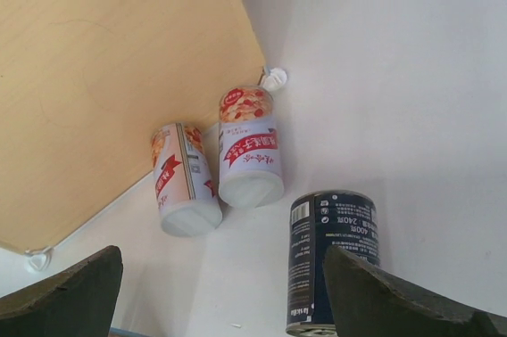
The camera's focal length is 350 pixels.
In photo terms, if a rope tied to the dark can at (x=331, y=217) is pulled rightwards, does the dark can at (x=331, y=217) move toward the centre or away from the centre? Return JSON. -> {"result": "away from the centre"}
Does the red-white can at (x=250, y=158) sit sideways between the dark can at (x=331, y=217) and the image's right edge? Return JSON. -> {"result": "no"}
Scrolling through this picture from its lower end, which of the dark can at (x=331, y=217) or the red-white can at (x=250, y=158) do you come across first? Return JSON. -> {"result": "the dark can"}
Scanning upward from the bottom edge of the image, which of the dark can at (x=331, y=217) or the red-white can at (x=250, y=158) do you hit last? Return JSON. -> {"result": "the red-white can"}
